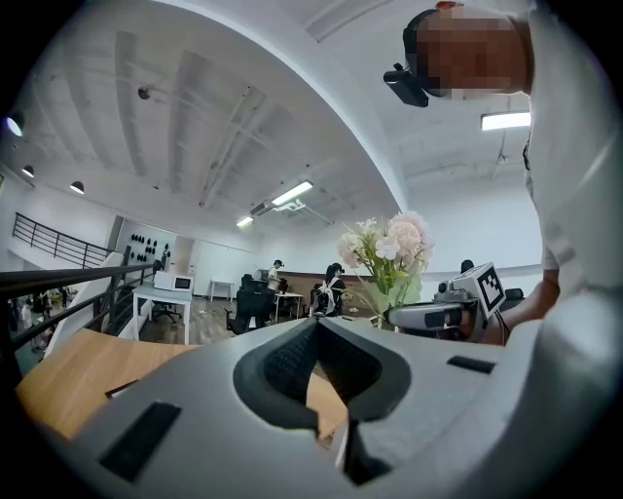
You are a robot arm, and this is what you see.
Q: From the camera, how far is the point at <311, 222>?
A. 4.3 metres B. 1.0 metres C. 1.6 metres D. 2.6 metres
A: A
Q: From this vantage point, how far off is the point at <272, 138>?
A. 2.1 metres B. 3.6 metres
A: A
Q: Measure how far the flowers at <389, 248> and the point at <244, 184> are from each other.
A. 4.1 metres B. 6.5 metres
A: A
